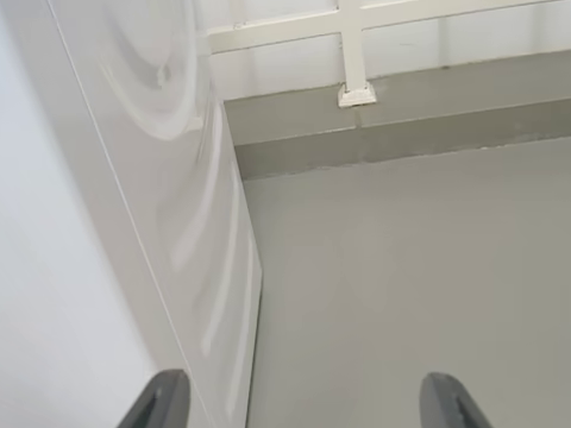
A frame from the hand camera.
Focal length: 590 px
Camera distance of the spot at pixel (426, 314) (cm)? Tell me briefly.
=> The distance between the lens and the spot at pixel (426, 314) is 59.5 centimeters.
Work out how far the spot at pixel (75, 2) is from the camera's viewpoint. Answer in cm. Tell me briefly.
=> Along the camera's viewing axis, the spot at pixel (75, 2) is 28.0 centimeters out.
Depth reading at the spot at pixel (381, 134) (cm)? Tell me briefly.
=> Along the camera's viewing axis, the spot at pixel (381, 134) is 84.1 centimeters out.
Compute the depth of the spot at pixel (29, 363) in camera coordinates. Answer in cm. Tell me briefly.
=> The distance between the lens and the spot at pixel (29, 363) is 33.0 centimeters.
